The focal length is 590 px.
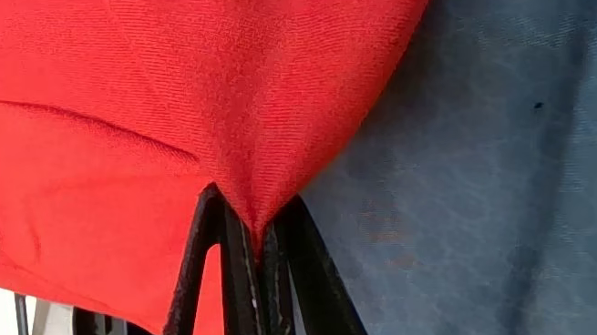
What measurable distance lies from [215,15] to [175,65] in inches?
0.64

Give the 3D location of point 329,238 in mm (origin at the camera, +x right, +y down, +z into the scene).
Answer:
(7, 18, 146)

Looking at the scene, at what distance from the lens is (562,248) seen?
4.60 inches

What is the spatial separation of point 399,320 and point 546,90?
6.1cm

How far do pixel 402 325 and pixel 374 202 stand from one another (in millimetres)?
32

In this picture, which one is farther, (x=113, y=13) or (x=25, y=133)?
(x=25, y=133)

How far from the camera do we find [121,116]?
150 mm

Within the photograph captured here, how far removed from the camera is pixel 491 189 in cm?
12.3

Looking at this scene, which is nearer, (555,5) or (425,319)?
(555,5)

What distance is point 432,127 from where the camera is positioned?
12.5 centimetres

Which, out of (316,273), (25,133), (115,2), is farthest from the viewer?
(25,133)

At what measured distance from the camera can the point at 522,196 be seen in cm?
12.0

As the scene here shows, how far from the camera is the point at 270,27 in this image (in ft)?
0.365

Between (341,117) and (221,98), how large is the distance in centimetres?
2.3

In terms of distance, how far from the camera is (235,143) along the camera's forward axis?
0.118m

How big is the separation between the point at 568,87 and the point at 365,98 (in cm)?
3.4

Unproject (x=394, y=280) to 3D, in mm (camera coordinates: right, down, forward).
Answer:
(21, 26, 139)

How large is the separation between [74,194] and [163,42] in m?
0.073

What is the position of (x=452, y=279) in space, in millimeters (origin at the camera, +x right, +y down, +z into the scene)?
(32, 24, 131)

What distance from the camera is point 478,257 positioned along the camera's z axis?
127mm

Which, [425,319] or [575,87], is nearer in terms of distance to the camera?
[575,87]

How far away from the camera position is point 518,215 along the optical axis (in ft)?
0.398

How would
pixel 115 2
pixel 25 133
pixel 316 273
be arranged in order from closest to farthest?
pixel 316 273
pixel 115 2
pixel 25 133
